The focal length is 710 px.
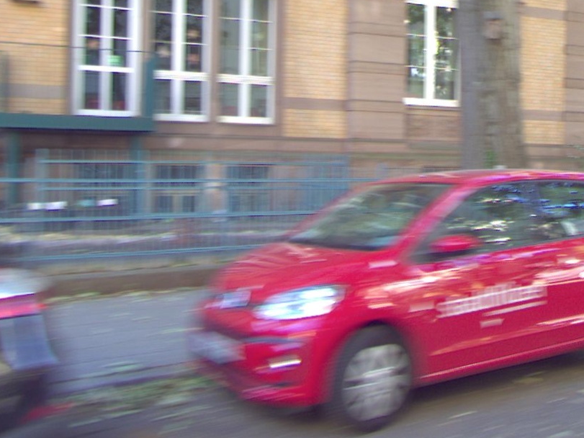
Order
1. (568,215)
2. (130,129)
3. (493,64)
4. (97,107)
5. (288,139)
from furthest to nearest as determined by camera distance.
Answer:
(288,139) → (97,107) → (130,129) → (493,64) → (568,215)

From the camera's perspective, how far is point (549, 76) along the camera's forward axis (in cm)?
1564

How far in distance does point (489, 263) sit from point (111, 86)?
796 cm

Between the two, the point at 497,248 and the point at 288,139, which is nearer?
the point at 497,248

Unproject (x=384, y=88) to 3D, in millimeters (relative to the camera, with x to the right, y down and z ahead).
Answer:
(1860, -2525, 13999)

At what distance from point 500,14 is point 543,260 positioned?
596 centimetres

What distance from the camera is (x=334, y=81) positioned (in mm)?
13931

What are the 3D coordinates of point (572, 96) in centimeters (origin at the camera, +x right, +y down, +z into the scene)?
(653, -272, 1590)

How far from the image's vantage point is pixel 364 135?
45.7 ft

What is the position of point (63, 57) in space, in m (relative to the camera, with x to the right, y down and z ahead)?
(-3.91, -2.68, 12.25)

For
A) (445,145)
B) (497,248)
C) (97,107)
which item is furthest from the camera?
(445,145)

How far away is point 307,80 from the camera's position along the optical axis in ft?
45.0

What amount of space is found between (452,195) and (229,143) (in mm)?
9096

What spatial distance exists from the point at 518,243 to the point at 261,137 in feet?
30.2

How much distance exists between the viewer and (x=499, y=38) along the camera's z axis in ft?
32.2

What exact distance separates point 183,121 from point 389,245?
9.42 meters

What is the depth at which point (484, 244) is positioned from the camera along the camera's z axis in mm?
4616

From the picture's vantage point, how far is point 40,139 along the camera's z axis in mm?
12198

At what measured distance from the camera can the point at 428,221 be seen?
14.7 feet

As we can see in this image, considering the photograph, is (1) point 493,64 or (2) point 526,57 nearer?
(1) point 493,64

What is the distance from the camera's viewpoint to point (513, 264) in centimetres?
466

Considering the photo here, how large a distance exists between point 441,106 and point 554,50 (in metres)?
3.30
